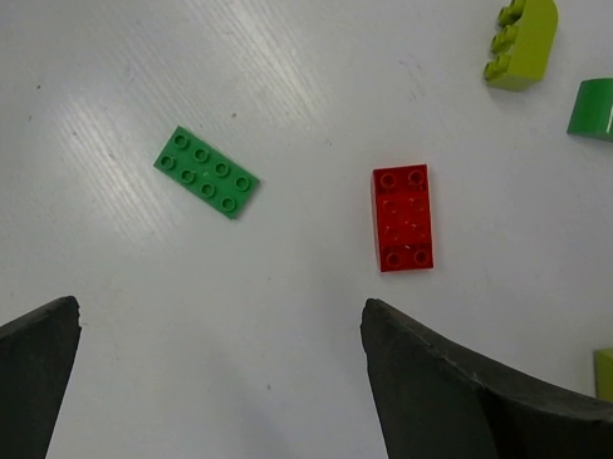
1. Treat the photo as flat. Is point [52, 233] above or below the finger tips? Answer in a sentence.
In the photo, point [52, 233] is above the finger tips.
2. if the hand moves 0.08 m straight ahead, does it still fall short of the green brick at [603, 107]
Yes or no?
Yes
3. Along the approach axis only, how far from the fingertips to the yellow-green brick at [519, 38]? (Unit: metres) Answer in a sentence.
The gripper's remaining advance to be level with the yellow-green brick at [519, 38] is 0.180 m.
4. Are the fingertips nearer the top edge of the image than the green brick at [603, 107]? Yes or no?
No.
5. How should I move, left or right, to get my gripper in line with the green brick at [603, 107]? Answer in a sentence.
Relative to the gripper, the green brick at [603, 107] is on the right.
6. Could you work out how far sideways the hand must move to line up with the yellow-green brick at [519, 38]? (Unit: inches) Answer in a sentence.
Centering the tool tip on the yellow-green brick at [519, 38] calls for a sideways translation of 6.3 in right.
